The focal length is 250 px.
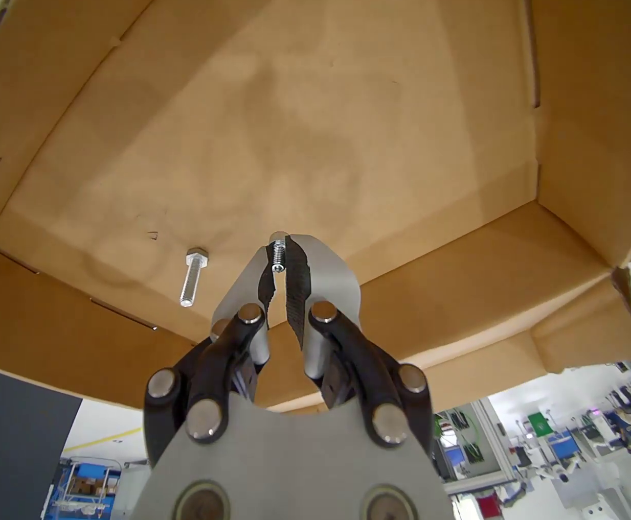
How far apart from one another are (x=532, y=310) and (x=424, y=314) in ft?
0.207

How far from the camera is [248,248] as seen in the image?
166 millimetres

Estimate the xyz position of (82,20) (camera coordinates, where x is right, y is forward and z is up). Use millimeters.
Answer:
(-84, 72, 86)

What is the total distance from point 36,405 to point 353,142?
0.934m

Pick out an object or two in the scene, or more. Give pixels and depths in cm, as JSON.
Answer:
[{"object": "small silver bolt", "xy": [277, 254], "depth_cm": 12.4}]

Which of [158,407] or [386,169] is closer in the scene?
[158,407]

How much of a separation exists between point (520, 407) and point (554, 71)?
5600 millimetres

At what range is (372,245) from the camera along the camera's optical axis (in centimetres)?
18.1

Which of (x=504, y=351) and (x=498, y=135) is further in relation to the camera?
(x=504, y=351)

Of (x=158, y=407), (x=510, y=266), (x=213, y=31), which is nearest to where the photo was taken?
(x=158, y=407)

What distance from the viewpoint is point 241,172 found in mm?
128

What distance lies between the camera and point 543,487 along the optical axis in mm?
4306

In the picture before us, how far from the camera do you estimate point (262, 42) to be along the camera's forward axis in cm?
9.1

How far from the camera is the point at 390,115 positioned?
11.9 cm

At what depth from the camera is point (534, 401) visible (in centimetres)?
386.4

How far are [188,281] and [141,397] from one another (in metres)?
0.107

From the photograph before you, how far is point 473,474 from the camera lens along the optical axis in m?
2.129

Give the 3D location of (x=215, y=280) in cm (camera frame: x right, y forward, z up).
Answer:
(-7.6, 18.2, -1.6)
